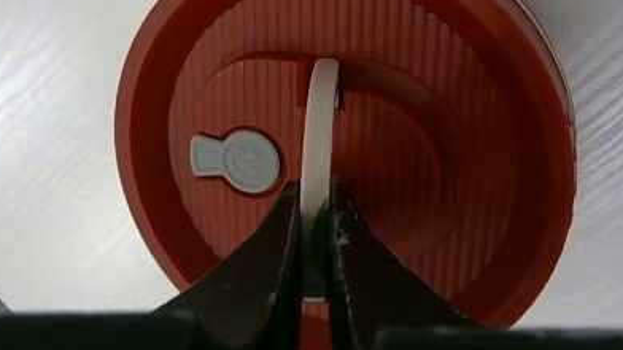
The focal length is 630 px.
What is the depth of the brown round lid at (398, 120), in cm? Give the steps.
Physical size ≈ 10.9 cm
Opposite edges: (119, 87), (573, 141)
Size in pixels = √((573 - 119)² + (141 - 87)²) = 457 px
Depth = focal length × physical size / size in pixels = 630 × 10.9 / 457 = 15.0 cm
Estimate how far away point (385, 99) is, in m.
0.138
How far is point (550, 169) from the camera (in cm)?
13.5
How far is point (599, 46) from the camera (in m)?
0.179
